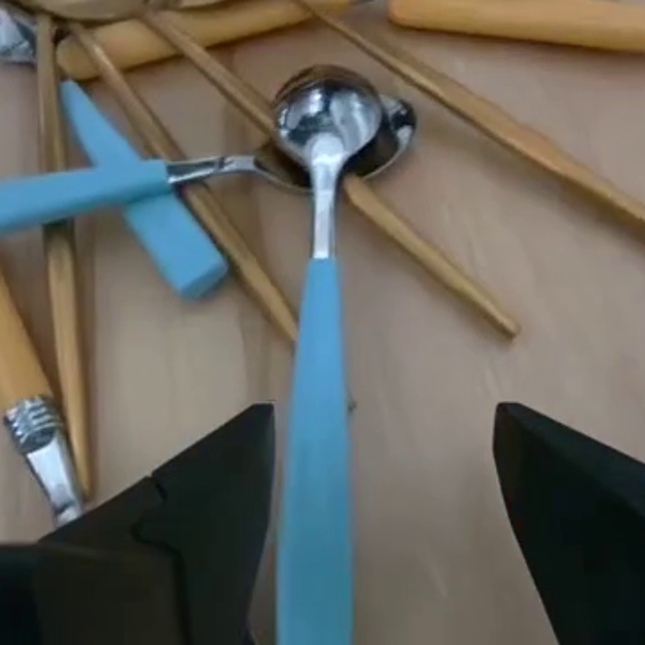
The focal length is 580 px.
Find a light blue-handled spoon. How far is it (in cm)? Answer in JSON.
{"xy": [330, 110], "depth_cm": 15.9}
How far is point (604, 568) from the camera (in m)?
0.071
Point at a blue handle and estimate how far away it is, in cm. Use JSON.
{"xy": [314, 538], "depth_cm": 11.5}
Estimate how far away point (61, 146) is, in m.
0.168
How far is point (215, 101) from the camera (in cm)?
17.6
